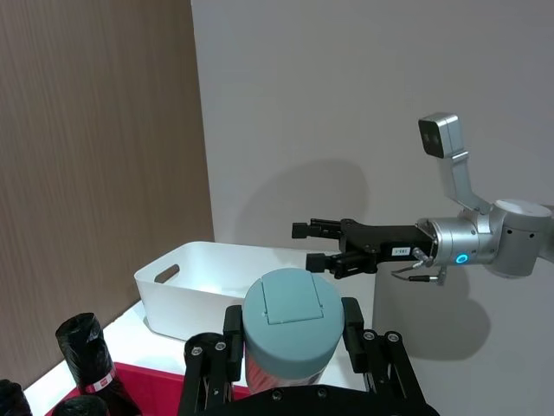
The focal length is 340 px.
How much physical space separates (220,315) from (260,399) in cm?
45.0

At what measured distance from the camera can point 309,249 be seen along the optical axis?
964 millimetres

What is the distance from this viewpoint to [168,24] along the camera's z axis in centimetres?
80.5

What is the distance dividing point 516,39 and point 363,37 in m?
0.309

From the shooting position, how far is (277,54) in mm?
850

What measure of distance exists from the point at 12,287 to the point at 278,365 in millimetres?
508

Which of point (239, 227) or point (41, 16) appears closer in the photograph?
point (41, 16)

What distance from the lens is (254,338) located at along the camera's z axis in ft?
0.527

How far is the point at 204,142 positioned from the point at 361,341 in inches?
35.35

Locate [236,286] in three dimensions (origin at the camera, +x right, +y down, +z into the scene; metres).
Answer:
(-0.093, 0.185, 0.762)

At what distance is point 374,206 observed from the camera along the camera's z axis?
0.878m

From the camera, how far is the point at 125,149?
691mm

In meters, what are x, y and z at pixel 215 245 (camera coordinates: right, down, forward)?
(-0.139, 0.094, 0.756)

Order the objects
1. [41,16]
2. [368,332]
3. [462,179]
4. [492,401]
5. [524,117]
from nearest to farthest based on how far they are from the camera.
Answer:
1. [368,332]
2. [462,179]
3. [41,16]
4. [524,117]
5. [492,401]

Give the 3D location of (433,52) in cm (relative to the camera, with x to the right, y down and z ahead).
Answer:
(34.0, -33.2, 74.5)

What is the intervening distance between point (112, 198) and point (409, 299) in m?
0.771

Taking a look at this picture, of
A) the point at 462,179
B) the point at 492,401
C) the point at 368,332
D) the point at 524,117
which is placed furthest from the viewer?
the point at 492,401

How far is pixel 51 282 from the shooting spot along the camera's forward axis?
0.546 metres

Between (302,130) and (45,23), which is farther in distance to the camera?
(302,130)

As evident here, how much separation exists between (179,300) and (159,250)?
267 millimetres

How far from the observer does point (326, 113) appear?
853 mm

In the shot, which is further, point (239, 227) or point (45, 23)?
point (239, 227)

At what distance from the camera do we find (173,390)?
427 mm
